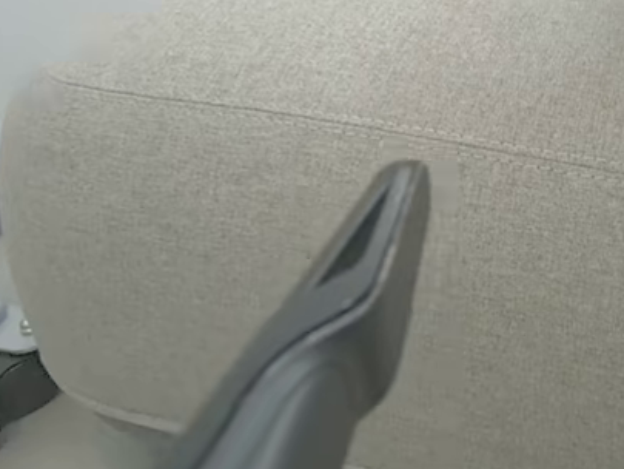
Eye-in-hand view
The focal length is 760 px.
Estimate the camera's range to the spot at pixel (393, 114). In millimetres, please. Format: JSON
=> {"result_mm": 371}
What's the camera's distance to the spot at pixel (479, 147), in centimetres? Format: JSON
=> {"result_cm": 34.9}
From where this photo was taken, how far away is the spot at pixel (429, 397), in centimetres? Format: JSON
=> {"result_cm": 40.0}
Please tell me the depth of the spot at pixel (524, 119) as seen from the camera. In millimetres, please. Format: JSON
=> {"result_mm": 347}
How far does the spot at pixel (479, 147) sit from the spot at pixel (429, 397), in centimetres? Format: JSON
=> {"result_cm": 13.5}
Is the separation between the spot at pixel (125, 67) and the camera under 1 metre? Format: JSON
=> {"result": true}
